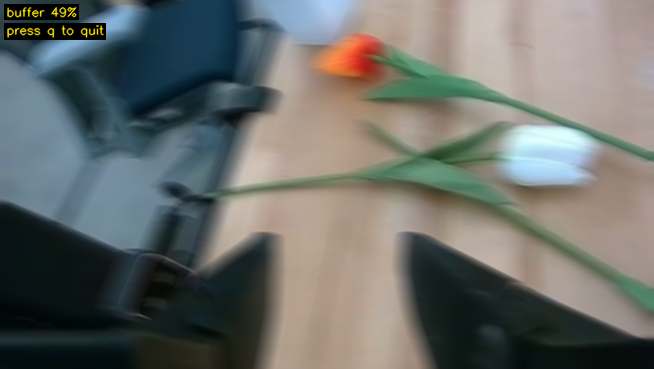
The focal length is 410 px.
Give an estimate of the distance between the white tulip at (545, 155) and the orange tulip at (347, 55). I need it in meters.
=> 0.168 m
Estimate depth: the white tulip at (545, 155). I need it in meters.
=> 0.234 m
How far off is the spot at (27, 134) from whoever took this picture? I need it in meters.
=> 2.387 m
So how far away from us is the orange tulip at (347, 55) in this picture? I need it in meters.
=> 0.333 m
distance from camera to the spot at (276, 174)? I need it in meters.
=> 0.335 m
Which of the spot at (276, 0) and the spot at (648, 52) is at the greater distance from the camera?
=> The spot at (276, 0)
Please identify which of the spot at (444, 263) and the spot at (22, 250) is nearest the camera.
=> The spot at (444, 263)
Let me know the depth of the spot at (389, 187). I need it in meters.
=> 0.288 m
